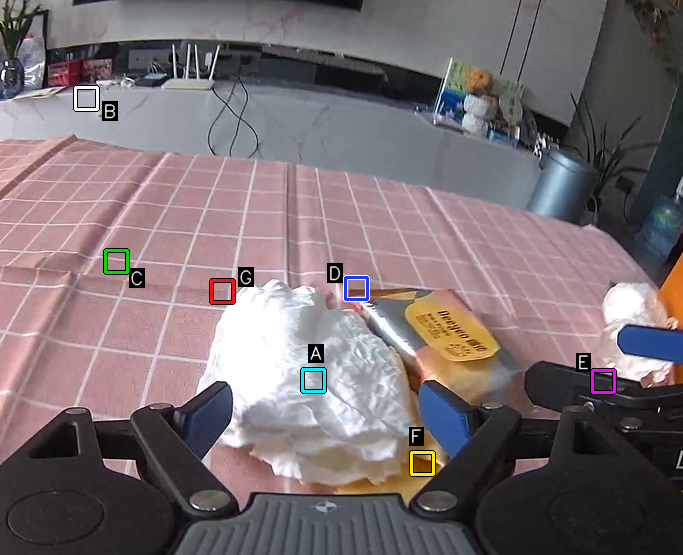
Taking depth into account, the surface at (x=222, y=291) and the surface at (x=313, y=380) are 12.3 centimeters apart.
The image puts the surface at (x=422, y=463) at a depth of 16.4 centimeters.
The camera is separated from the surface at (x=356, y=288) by 29.5 centimeters.
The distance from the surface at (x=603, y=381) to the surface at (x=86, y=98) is 168.9 centimeters.
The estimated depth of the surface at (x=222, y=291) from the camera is 26.3 centimeters.
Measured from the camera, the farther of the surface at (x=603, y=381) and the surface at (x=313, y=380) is the surface at (x=313, y=380).
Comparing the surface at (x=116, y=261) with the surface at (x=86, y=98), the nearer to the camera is the surface at (x=116, y=261).
